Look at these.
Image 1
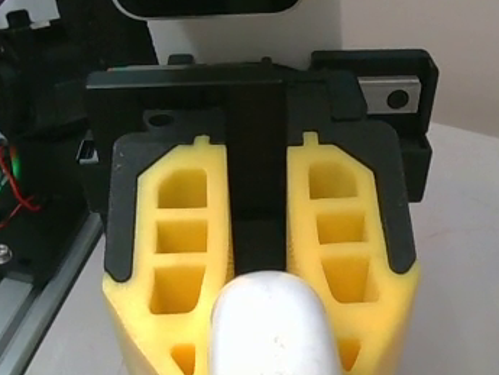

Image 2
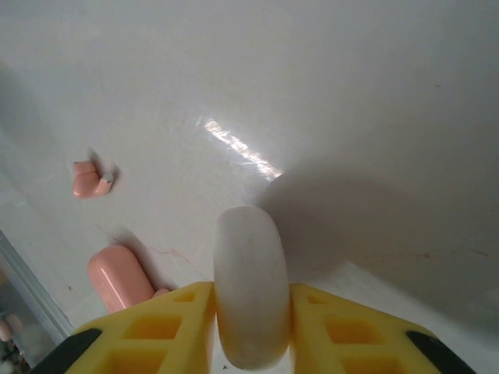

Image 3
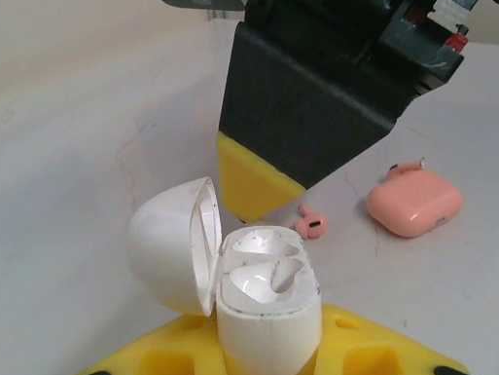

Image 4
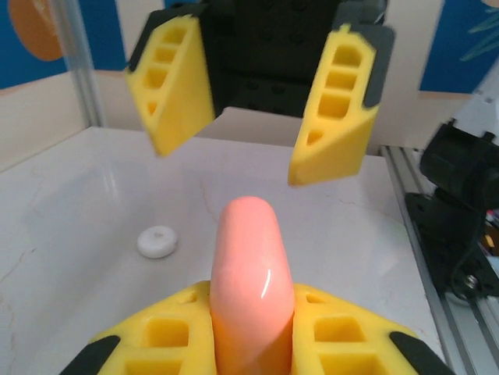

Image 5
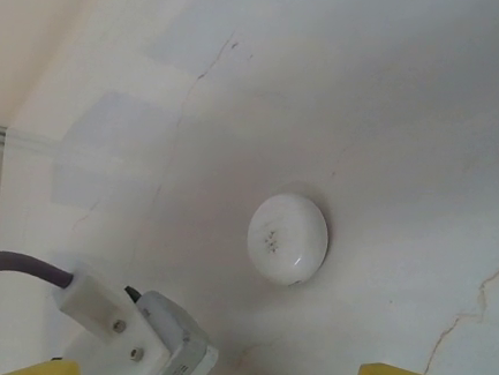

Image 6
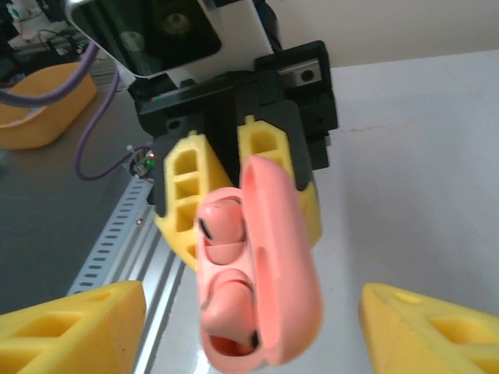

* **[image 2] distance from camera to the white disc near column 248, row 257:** 8cm
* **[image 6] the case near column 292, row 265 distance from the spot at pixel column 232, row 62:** 11cm
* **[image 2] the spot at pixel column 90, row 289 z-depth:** 27cm
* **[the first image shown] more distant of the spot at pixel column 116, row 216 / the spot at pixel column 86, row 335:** The spot at pixel column 86, row 335
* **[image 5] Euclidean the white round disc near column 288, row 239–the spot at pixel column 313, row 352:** 6cm
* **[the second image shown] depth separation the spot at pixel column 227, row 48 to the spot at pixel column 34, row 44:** 7cm
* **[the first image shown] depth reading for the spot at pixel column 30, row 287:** 39cm
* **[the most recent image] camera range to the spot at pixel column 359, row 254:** 31cm
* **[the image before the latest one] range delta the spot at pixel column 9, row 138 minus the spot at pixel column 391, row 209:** 65cm
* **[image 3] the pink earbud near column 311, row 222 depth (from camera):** 24cm
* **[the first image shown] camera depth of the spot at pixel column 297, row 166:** 13cm
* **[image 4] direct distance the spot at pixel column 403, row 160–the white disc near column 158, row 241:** 51cm
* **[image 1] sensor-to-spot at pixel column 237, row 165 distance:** 16cm
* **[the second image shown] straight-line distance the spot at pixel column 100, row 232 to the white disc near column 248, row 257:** 17cm
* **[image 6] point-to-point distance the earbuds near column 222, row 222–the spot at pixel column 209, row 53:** 7cm
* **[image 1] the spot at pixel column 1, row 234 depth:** 41cm
